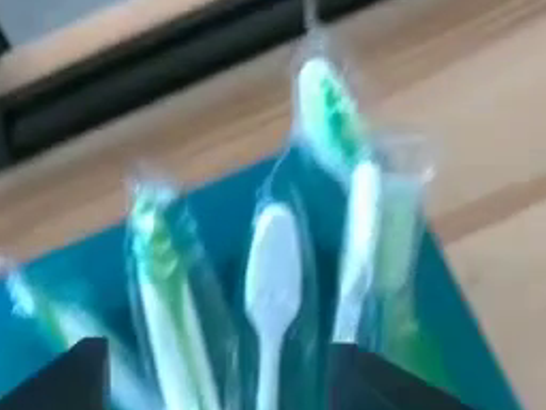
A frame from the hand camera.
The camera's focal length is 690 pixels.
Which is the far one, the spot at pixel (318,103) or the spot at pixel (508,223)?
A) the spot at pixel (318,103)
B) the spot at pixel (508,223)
B)

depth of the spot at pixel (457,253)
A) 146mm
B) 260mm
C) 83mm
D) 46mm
B)

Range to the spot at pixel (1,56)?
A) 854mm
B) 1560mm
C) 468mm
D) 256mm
D)

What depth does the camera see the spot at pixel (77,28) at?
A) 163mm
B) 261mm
B)

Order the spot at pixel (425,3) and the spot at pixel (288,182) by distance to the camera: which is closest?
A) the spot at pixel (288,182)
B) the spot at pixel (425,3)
A)

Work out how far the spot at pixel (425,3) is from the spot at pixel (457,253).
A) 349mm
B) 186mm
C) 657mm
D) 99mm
D)

